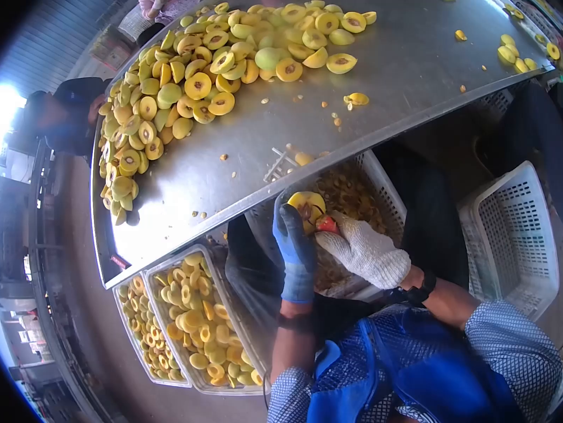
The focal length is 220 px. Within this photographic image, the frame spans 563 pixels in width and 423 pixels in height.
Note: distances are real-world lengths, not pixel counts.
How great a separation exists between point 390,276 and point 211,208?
1.224ft

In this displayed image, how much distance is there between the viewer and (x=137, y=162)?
499 millimetres

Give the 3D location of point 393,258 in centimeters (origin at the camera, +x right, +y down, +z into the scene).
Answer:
(15.6, 6.6, 26.7)

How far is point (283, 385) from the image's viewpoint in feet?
0.87

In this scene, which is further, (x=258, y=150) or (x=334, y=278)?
(x=334, y=278)

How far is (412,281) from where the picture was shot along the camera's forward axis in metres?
0.26

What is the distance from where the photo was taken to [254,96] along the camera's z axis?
46.9cm

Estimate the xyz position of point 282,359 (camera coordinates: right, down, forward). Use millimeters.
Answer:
(-3, 246, 297)

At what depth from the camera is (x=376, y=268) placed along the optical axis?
268 mm

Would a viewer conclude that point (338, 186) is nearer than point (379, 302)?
No

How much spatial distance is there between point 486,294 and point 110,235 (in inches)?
51.56

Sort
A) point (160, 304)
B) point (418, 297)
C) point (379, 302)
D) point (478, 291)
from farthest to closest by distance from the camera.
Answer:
point (160, 304) > point (478, 291) > point (379, 302) > point (418, 297)

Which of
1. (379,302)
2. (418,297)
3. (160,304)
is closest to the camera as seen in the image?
(418,297)

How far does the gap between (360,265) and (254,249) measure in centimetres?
27.3

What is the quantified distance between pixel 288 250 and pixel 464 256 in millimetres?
373

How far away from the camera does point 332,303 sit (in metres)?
0.43

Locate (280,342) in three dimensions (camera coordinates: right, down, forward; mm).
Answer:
(-6, 219, 315)

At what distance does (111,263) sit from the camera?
0.59 metres

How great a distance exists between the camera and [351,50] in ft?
1.39

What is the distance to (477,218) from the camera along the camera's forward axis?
0.38m

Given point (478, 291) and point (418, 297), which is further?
point (478, 291)

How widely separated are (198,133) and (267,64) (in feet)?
0.81

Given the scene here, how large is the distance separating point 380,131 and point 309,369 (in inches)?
16.73
